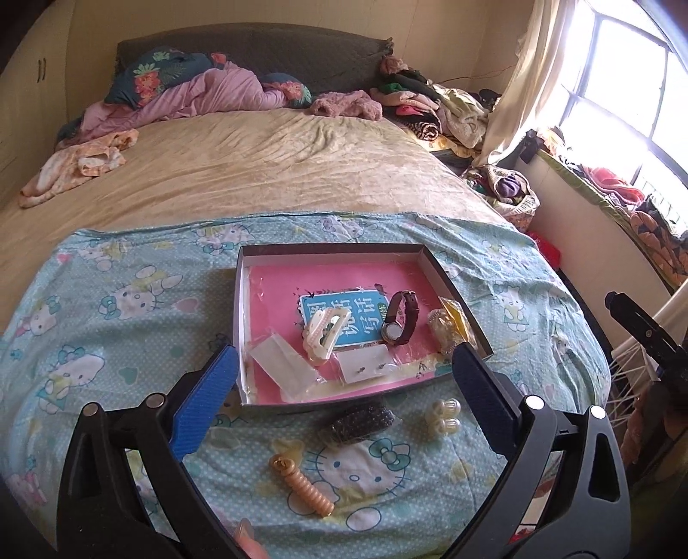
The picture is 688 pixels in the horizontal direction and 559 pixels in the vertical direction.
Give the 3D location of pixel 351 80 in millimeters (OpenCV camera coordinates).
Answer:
(59, -1443, 1587)

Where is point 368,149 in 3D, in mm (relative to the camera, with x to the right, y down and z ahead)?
(92, -456, 895)

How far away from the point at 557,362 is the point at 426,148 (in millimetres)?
1528

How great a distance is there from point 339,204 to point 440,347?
35.7cm

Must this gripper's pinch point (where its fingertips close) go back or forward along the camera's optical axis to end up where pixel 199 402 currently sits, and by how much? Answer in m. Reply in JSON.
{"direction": "back", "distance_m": 0.059}

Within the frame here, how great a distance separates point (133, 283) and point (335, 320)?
0.971ft

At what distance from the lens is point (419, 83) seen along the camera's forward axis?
1.469 metres

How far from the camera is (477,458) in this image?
0.227m

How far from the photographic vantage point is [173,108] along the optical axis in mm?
922

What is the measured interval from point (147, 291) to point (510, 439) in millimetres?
399

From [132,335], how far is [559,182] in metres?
2.193

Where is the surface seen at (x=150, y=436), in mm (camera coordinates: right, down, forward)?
(-52, 44, 47)

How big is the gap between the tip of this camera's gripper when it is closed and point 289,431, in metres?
0.158

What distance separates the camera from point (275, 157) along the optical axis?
68.9cm

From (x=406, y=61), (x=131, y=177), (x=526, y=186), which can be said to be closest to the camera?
(x=131, y=177)

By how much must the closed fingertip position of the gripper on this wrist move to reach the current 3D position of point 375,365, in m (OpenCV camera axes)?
(0.036, 0.068, 0.155)

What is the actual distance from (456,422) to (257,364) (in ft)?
0.748

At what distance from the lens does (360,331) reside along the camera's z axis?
32.8 cm

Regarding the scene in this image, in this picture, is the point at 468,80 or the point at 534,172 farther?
the point at 468,80

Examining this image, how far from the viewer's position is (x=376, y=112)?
1294mm

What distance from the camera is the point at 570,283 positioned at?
4.309 ft

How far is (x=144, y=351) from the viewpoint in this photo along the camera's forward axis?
0.783 ft

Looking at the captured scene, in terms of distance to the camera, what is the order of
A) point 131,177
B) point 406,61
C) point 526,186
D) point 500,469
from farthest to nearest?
1. point 406,61
2. point 526,186
3. point 131,177
4. point 500,469

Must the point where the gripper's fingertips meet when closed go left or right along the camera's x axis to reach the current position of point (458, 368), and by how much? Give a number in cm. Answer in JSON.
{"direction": "right", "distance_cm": 4.9}

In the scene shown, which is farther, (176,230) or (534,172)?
(534,172)

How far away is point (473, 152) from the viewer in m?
1.568

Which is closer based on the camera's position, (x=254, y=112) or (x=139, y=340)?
(x=139, y=340)
